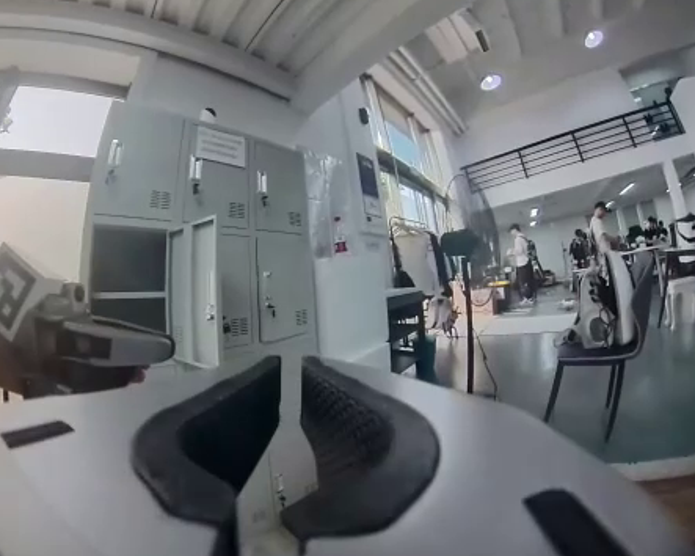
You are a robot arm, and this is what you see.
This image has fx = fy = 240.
Input: Need depth of point column 305, row 465 from the camera.
Output: approximately 0.756 m
Input: Need depth of point column 361, row 201 from the camera.
Output: approximately 2.136 m
Input: Need depth of the open door located at column 196, row 291 from the camera.
Output: approximately 0.584 m
Input: Need depth of point column 280, row 55 from the camera.
Output: approximately 1.283 m
Input: Need depth of point column 328, row 275 from the camera.
Output: approximately 1.102 m
Input: Need depth of point column 79, row 299 from the camera.
Output: approximately 0.148 m
Input: Depth of point column 446, row 354 from the viewer?
Output: approximately 2.531 m
Input: What's the distance from my viewpoint to point column 421, row 362?
Output: approximately 2.058 m
